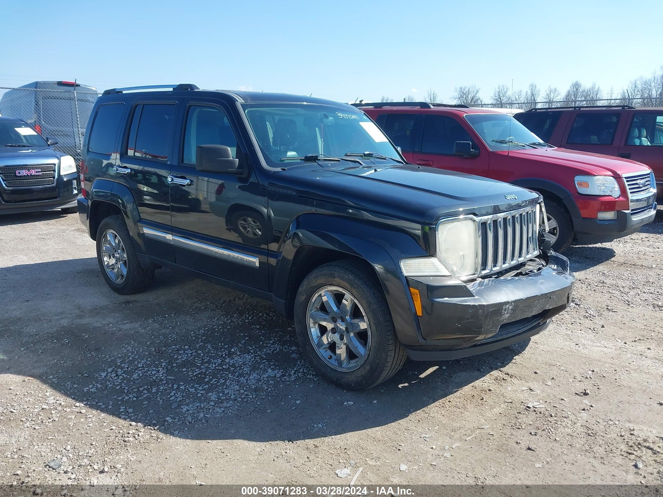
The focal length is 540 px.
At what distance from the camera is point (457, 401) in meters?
3.61

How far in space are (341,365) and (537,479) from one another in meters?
1.40

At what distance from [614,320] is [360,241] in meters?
3.01

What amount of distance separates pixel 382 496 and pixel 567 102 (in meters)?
21.6

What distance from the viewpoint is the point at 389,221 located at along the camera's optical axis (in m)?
3.38

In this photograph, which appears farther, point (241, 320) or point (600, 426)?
point (241, 320)

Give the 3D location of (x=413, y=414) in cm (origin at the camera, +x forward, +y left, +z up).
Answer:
(346, -52, -106)

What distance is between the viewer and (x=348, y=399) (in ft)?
11.9

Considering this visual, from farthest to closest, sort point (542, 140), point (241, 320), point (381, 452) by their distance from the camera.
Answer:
1. point (542, 140)
2. point (241, 320)
3. point (381, 452)

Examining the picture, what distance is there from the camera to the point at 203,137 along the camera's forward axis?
15.3 ft

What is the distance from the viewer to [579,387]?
12.3 ft

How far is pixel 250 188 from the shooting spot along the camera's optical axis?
4145 mm

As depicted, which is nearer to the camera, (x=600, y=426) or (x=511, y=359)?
(x=600, y=426)

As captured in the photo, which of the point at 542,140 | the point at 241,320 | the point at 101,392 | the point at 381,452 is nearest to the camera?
the point at 381,452

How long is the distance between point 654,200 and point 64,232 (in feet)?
30.4

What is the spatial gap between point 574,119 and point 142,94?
25.6 ft

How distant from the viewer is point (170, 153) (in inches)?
191

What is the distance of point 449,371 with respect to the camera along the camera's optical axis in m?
4.01

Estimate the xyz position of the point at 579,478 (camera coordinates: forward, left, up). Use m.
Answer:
(2.80, -1.29, -1.19)

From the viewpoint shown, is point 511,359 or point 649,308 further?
point 649,308

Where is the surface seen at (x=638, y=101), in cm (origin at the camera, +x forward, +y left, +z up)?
(2498, -1421, 680)

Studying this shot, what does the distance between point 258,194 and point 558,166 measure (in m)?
4.58

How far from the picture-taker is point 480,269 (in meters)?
3.47
